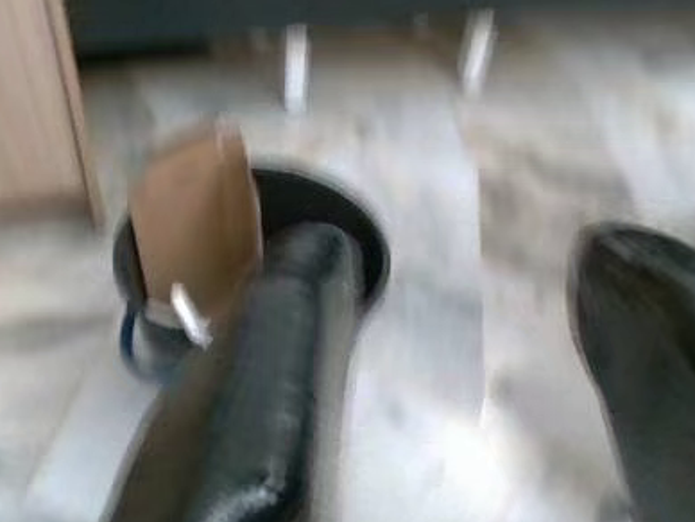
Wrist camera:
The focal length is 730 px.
Q1. Could you estimate how far point (531, 490) is from the camera?
(A) 66.4 cm
(B) 94.1 cm
A1. B

Q2. the depth at point (29, 397)?
(A) 43.9 cm
(B) 9.5 cm
(C) 20.4 cm
(D) 94.5 cm
A2. D

Q3. Would you say point (471, 461) or point (645, 203) is farther from the camera?
(A) point (471, 461)
(B) point (645, 203)
A3. B

Q4. At what distance from the camera does point (291, 189) appear?
(A) 91.1 cm
(B) 139.4 cm
(C) 59.5 cm
A4. A

Q5. Tell me the distance from the viewpoint to point (495, 286).
(A) 50.3 cm
(B) 32.9 cm
(C) 117.7 cm
(D) 77.0 cm
A5. C

